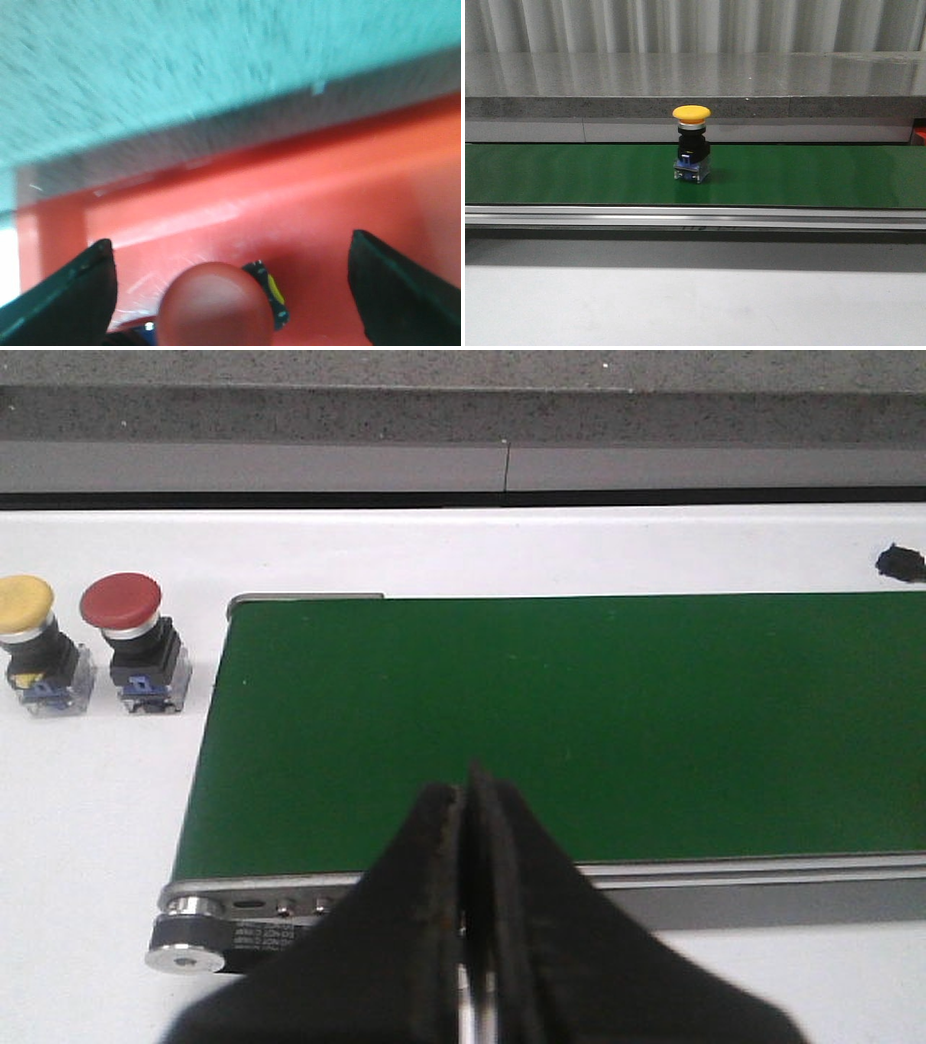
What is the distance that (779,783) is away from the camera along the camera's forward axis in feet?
1.004

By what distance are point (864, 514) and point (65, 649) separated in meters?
0.552

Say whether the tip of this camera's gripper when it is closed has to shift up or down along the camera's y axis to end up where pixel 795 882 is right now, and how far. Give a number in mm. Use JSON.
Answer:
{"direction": "down", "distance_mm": 55}

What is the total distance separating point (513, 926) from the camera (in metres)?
0.070

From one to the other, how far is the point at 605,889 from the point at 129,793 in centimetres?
24.2

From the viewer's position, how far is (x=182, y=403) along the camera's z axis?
45.6cm

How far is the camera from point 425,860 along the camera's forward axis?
85 millimetres

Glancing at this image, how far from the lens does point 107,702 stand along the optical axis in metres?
0.404

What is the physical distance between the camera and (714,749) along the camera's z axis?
316 millimetres

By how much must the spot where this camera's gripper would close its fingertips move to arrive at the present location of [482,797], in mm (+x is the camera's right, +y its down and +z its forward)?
(3, -14, -12)

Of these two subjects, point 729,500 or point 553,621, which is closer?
point 553,621

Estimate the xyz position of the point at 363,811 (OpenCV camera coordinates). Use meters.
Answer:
(-0.041, 0.059, 0.290)

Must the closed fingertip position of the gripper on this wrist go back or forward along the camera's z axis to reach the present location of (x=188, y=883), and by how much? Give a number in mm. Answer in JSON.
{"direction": "forward", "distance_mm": 152}

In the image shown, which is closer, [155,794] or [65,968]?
[65,968]

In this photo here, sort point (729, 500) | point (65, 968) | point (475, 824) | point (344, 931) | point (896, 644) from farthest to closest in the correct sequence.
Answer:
point (729, 500) → point (896, 644) → point (65, 968) → point (475, 824) → point (344, 931)

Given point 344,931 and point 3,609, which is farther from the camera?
point 3,609

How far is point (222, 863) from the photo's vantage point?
0.272 m

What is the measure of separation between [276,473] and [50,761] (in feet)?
0.800

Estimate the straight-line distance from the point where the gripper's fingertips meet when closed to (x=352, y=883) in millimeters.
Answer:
165

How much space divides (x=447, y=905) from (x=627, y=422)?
0.465 meters

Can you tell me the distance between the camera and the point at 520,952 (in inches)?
2.57

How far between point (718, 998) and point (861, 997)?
1.057 ft

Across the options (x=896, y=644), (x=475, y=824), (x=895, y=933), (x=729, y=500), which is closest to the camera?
(x=475, y=824)

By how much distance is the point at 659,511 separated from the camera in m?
0.541

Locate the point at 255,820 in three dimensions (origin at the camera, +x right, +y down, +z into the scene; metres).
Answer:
(-0.083, 0.061, 0.285)

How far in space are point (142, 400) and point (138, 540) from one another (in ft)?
0.304

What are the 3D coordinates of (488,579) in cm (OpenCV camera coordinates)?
(1.6, -6.0, 48.5)
